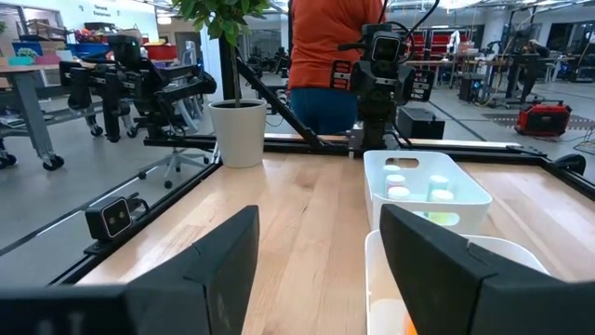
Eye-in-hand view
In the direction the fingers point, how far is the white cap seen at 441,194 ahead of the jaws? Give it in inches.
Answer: 11.7
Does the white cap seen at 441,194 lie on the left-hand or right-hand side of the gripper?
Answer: right
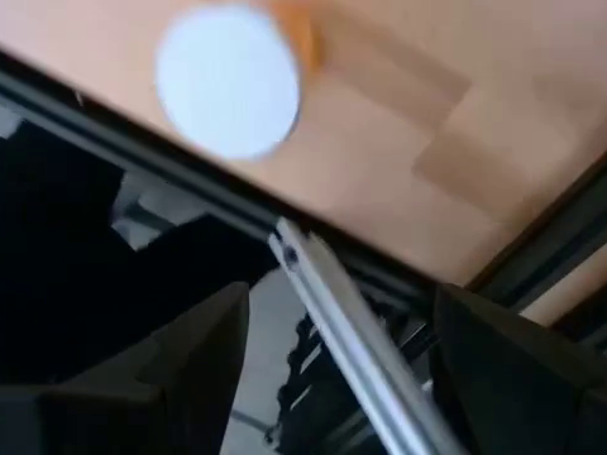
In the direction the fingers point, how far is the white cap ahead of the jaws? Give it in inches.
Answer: 1.2
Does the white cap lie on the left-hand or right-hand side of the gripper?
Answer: left
